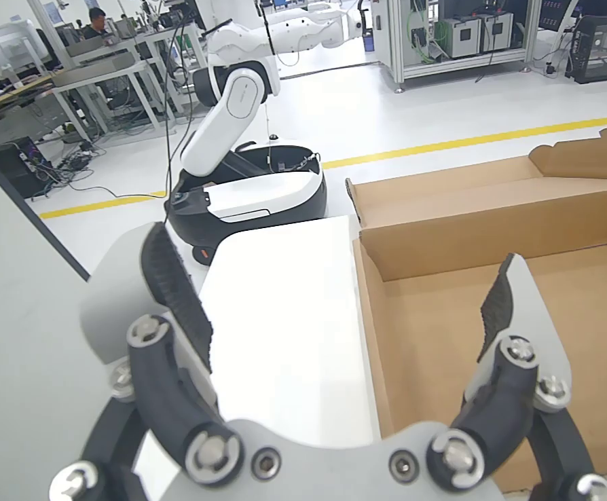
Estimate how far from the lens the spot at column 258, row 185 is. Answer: 139.8 cm.
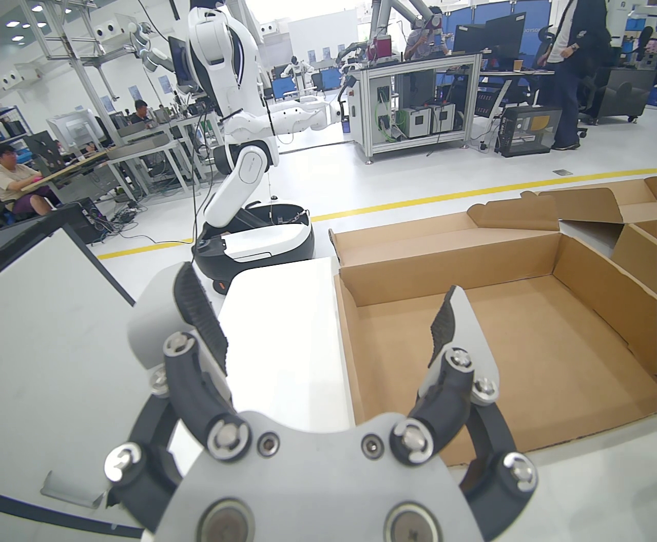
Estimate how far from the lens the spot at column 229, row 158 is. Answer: 120.0 cm.
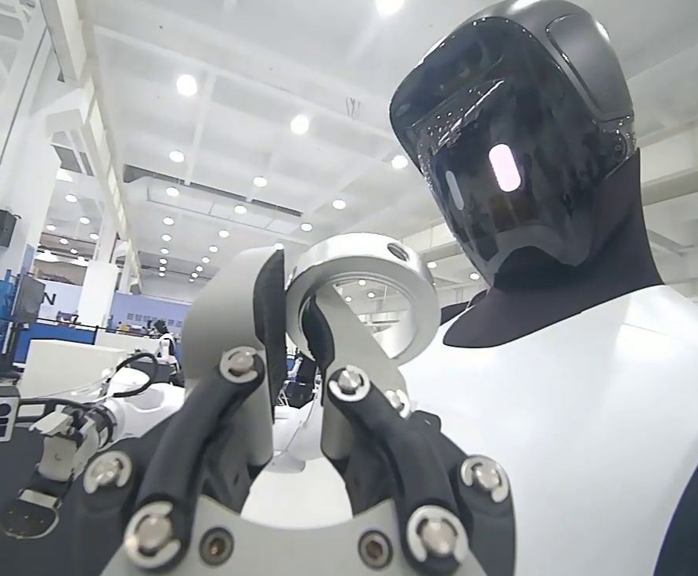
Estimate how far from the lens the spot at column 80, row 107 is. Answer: 446.4 cm.
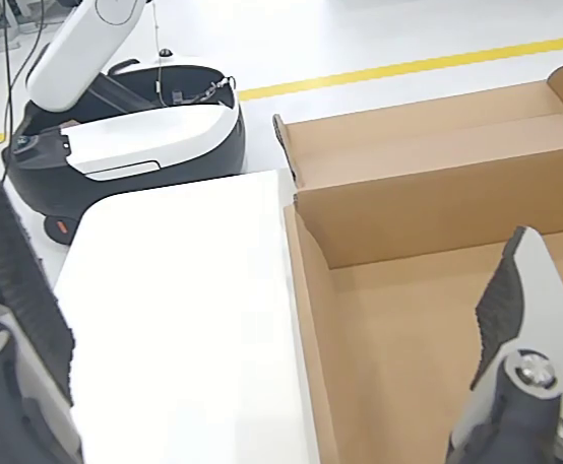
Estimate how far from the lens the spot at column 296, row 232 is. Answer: 30.2 cm.
